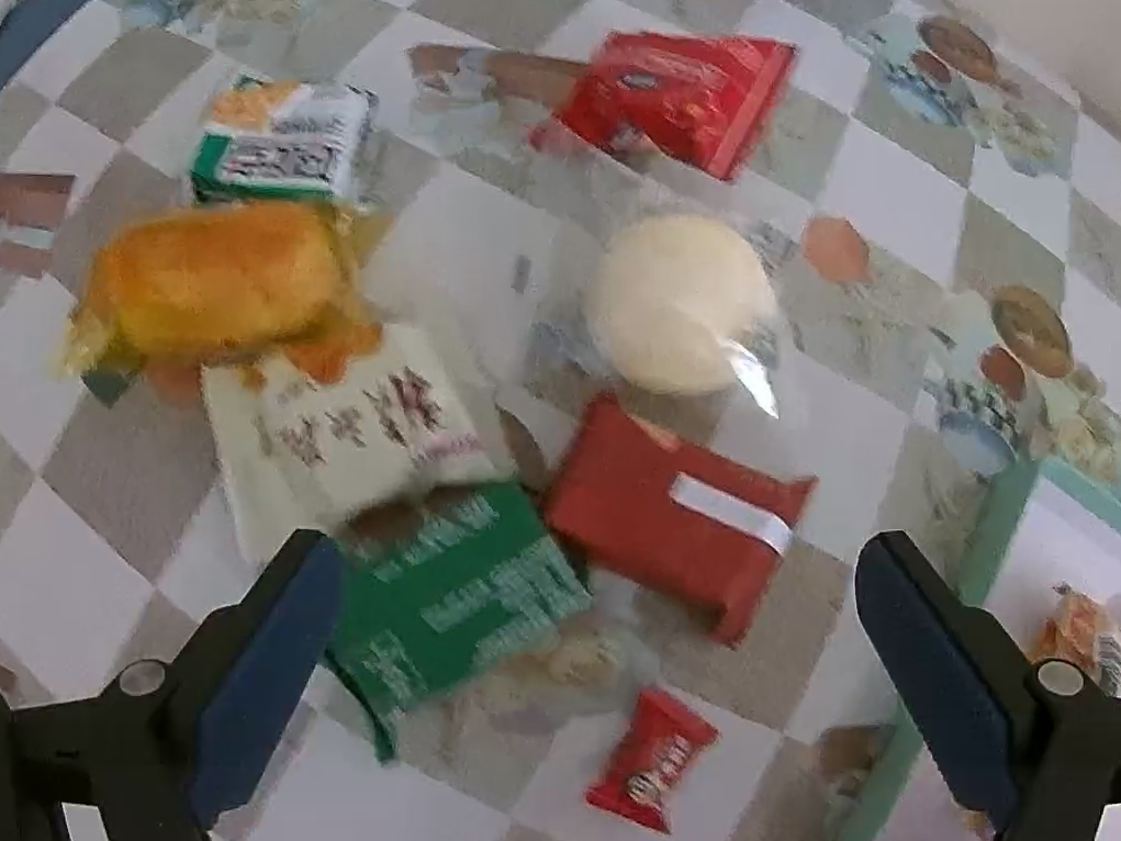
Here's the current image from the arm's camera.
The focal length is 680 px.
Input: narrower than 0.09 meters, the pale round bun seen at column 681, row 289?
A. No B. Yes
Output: B.
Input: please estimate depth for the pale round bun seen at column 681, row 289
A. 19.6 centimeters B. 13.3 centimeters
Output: A.
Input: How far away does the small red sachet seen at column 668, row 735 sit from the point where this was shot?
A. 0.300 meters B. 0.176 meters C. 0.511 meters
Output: B.
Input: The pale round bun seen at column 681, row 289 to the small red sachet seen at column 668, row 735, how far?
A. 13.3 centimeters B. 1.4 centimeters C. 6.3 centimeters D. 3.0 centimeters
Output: A.
